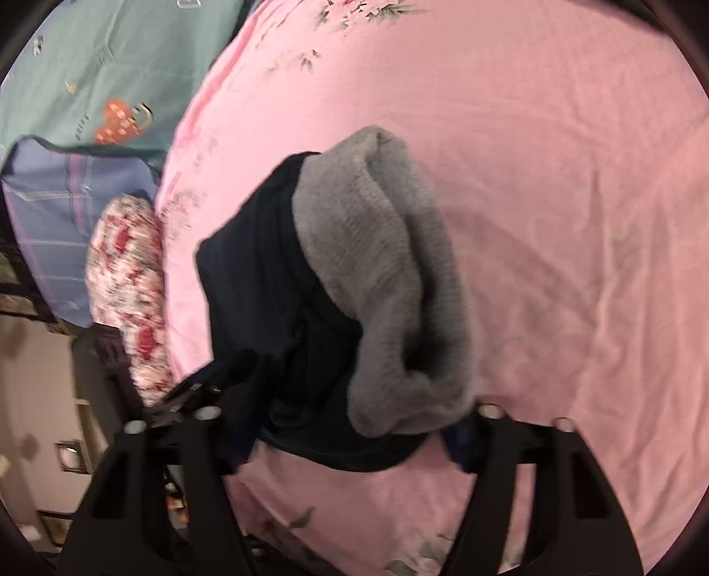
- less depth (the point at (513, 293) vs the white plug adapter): not in frame
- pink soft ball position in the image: not in view
